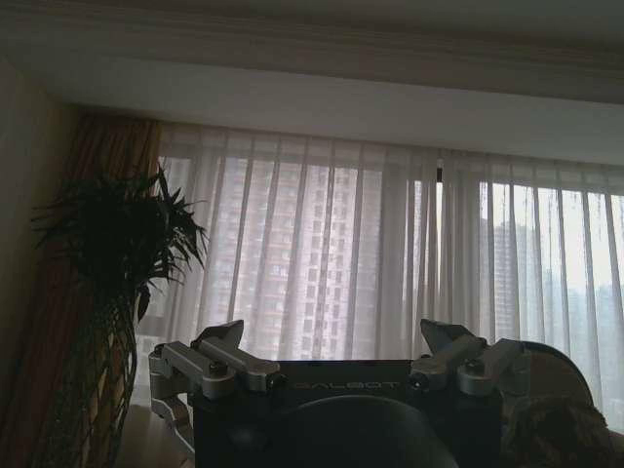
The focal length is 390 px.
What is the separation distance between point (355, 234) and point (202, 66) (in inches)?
53.35

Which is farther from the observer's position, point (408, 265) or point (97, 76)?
point (408, 265)

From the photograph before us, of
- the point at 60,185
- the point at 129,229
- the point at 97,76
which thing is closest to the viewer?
the point at 129,229

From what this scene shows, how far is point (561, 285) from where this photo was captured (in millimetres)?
2575

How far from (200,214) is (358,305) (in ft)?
3.945

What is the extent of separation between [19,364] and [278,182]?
6.174 ft

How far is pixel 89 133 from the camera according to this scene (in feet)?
8.203

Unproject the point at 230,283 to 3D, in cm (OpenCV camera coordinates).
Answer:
(-54.0, 28.8, 248.4)

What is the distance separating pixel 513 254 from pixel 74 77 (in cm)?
289.4

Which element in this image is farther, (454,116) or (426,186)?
(426,186)

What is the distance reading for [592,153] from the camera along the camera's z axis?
2.444 metres

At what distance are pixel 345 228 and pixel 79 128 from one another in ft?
6.144

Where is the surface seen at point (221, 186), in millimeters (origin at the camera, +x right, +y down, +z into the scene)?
(-630, -354, 2625)

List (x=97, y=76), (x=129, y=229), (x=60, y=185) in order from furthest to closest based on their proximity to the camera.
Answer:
(x=60, y=185), (x=97, y=76), (x=129, y=229)

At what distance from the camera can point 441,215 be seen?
8.734 feet

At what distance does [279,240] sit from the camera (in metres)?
2.555

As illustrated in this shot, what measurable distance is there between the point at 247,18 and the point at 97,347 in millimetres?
1732

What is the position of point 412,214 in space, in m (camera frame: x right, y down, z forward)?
(0.676, -0.168, 2.640)

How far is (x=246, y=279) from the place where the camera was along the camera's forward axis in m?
2.491

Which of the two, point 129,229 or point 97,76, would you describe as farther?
point 97,76

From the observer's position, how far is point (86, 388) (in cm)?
183.1

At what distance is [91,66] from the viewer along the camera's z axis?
1951 millimetres

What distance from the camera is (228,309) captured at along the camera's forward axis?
2.446 m
